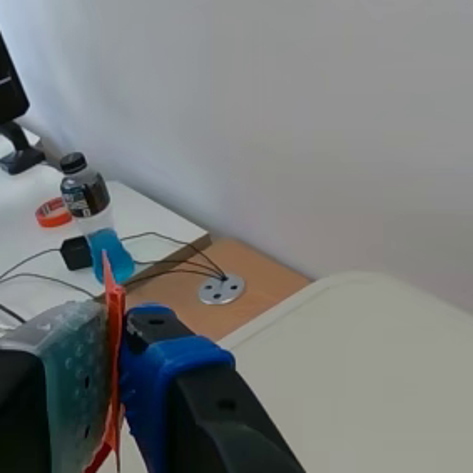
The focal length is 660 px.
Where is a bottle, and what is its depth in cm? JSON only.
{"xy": [86, 193], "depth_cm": 99.4}
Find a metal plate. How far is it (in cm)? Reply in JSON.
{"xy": [214, 291], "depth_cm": 101.6}
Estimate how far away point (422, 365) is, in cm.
50.6
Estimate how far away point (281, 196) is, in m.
0.937
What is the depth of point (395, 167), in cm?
71.6
